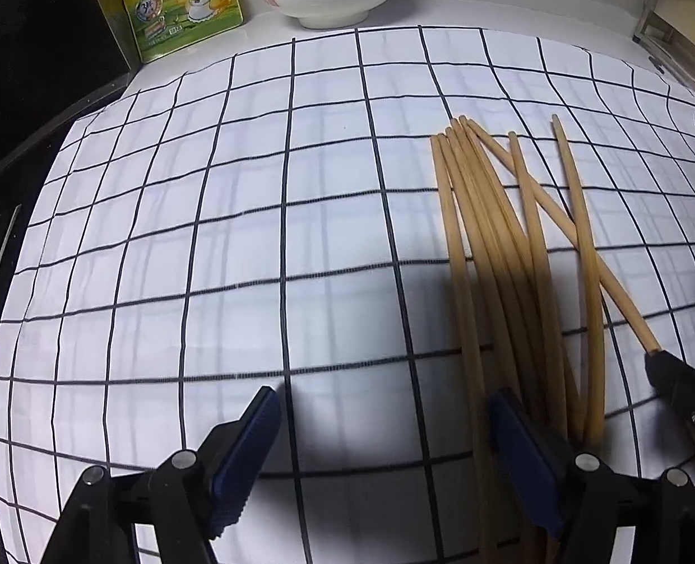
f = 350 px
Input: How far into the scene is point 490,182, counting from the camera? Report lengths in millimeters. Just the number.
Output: 154
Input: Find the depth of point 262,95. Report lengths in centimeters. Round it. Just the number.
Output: 20
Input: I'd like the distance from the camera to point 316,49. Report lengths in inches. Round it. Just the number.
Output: 8
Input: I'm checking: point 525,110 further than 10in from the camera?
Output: no
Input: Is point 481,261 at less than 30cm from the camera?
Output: yes
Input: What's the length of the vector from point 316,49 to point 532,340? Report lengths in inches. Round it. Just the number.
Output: 9
